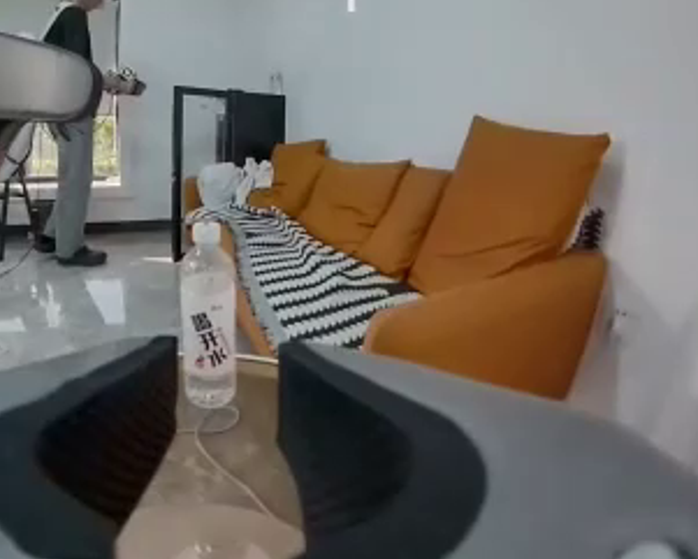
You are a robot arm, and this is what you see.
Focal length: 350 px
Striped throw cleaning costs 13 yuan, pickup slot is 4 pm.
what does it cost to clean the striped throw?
Cleaning the striped throw costs 13 yuan.
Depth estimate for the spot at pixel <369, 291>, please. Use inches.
40.6 inches.
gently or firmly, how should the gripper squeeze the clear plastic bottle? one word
Gently
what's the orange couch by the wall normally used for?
It's normally used for sitting or lounging on.
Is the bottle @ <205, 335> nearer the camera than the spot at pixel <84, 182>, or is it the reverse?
The bottle @ <205, 335>.
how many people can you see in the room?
There is one person in view.
